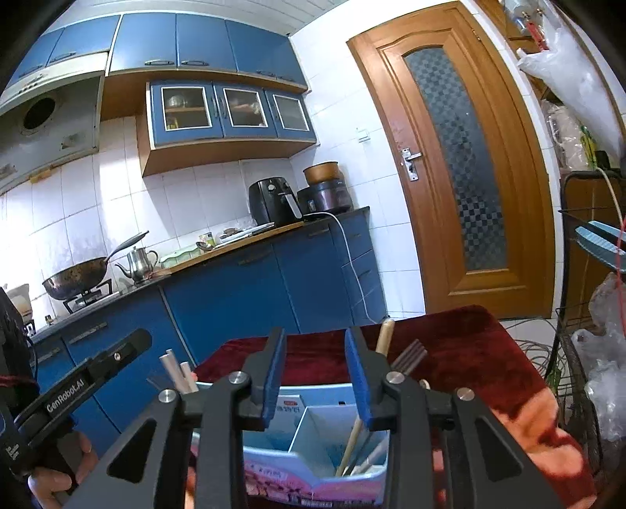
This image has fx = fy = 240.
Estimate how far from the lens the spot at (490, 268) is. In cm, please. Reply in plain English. The distance between the lens and the spot at (490, 268) is 103.3 cm.
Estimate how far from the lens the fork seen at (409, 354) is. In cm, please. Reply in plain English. The distance between the lens and the fork seen at (409, 354) is 13.4 cm.
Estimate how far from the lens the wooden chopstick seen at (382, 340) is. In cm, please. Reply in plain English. The distance between the lens and the wooden chopstick seen at (382, 340) is 14.0 cm.
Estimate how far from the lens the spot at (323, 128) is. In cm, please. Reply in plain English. The distance between the lens and the spot at (323, 128) is 141.1 cm.
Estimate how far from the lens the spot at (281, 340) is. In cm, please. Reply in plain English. The distance between the lens and the spot at (281, 340) is 10.6 cm.
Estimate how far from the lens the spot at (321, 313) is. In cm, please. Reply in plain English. The distance between the lens and the spot at (321, 313) is 112.9 cm.
